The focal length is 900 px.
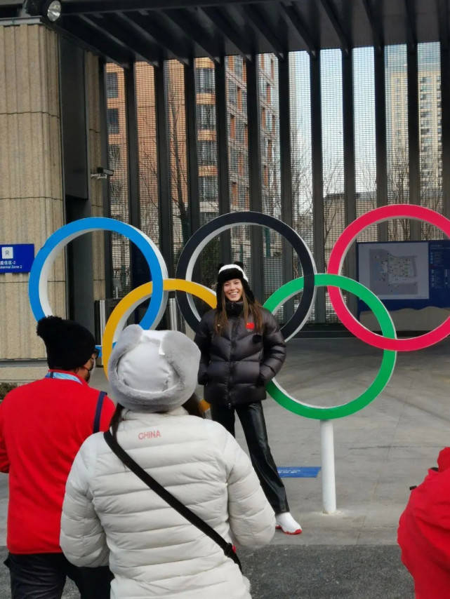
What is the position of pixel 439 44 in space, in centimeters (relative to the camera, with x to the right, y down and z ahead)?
(511, -609, 2136)

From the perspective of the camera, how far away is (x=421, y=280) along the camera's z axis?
20.4 metres

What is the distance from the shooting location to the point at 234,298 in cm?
650

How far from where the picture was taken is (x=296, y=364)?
16.3 metres

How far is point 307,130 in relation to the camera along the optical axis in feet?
72.7

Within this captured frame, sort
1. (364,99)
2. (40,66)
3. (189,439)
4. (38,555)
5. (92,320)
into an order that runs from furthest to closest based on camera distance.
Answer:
(364,99) > (92,320) > (40,66) > (38,555) > (189,439)

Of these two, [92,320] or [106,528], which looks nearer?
[106,528]

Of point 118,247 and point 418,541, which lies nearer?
point 418,541

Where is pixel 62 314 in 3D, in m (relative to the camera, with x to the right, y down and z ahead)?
(-2.66, 0.25, 14.61)

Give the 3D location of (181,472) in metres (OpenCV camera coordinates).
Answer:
(-0.13, 0.53, 2.73)

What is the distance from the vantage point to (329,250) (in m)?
22.5

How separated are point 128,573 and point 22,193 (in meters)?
12.2

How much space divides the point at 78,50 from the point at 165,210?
22.1 feet

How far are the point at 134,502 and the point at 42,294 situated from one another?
517 cm

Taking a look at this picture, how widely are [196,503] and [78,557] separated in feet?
1.59

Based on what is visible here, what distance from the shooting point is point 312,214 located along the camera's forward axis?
73.0 ft

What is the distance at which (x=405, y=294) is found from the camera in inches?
809

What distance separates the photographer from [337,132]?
72.6ft

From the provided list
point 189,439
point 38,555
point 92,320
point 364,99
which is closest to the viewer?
point 189,439

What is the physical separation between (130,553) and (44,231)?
1185 cm

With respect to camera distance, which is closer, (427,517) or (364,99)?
(427,517)

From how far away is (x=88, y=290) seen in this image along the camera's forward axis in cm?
1700

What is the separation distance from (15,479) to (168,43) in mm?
17388
